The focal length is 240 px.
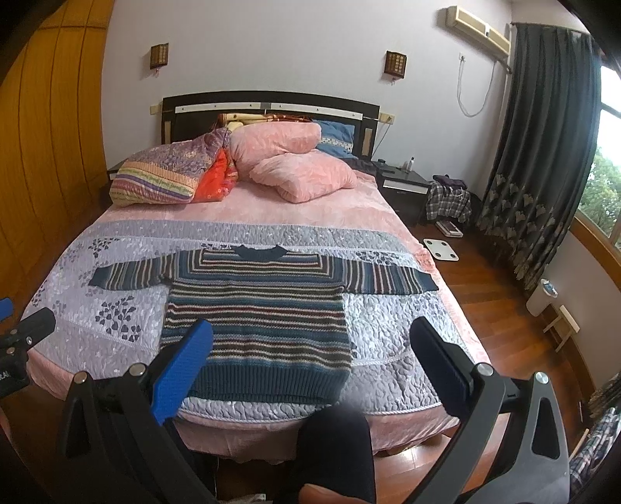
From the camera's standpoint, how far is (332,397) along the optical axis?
473 millimetres

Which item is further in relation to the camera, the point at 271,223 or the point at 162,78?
the point at 162,78

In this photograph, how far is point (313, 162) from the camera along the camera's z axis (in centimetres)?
132.4

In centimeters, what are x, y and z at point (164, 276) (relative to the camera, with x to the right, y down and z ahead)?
(-49.0, 6.7, 68.8)

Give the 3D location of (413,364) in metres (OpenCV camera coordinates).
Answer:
(0.276, 0.295, 0.565)

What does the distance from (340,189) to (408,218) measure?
1.062m

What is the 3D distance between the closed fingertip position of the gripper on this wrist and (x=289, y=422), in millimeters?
453

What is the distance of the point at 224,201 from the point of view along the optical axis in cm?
118.5

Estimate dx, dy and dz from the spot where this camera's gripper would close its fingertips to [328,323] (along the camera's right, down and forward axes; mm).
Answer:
(44, 148, 514)

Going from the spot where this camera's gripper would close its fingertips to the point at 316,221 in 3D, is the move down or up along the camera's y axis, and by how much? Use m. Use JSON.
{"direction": "up", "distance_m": 0.202}

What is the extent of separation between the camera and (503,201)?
6.491 feet

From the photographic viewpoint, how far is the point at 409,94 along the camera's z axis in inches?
74.08

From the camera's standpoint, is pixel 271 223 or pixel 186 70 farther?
pixel 186 70

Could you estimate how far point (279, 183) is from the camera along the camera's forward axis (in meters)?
1.231

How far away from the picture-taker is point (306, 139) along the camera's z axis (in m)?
1.411

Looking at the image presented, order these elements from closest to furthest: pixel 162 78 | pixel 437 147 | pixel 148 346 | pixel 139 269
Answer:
1. pixel 148 346
2. pixel 139 269
3. pixel 162 78
4. pixel 437 147

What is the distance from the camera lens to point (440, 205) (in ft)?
7.276

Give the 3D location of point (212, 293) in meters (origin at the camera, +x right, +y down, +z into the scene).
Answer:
(-0.299, 0.111, 0.671)

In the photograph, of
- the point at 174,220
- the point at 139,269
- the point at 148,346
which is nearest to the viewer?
the point at 148,346

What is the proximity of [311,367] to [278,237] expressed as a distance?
0.584 meters

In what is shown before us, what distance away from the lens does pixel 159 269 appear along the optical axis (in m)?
0.711

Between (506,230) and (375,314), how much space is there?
234.5cm

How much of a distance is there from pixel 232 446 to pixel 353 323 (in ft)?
1.643

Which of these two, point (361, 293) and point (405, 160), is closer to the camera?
point (361, 293)

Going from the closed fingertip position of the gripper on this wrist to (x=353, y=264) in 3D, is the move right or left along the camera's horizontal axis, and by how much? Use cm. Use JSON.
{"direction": "right", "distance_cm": 15.1}

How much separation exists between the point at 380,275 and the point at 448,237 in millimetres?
1910

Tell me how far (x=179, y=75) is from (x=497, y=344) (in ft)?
11.399
